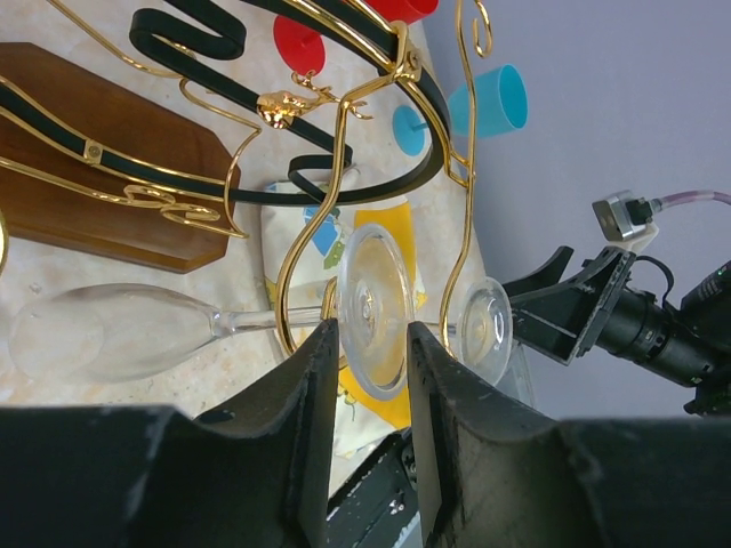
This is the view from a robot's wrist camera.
> Is the surface at [454, 472] or is the surface at [375, 131] the farther one from the camera? Answer in JSON.
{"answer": "surface at [375, 131]"}
> From where the camera sits, does the surface at [663, 57] lie nearer than the surface at [26, 166]? Answer in JSON.
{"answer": false}
> From the surface at [629, 159], how far is the surface at [26, 166] in cm? Round it. Answer in JSON.
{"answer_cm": 72}
> How far away from the viewer does the surface at [548, 138] sit in cm? Round it. Answer in JSON.
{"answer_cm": 71}
> The surface at [580, 247] — depth in cm? Round it. Answer in JSON.
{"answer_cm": 74}
> Along the viewing direction, how far away is the surface at [629, 159] in cm? Round it. Answer in JSON.
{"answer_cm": 65}
